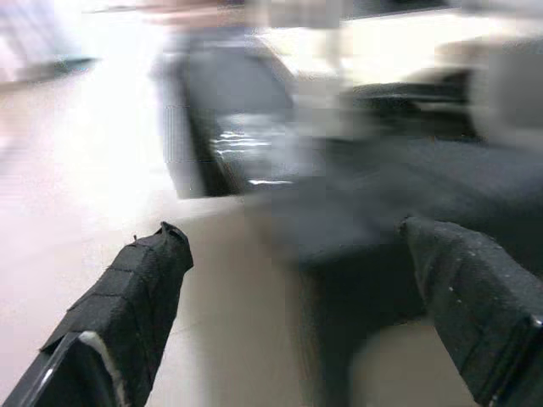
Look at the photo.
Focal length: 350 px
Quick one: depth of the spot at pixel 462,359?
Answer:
7.6 centimetres from the camera.
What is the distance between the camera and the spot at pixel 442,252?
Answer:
Around 8.4 centimetres.
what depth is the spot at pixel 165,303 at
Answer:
Maybe 8.5 centimetres.
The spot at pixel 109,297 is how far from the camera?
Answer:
The spot at pixel 109,297 sits about 6.6 centimetres away.
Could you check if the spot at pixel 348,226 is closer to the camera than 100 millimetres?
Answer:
no
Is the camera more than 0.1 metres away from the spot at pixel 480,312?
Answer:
no
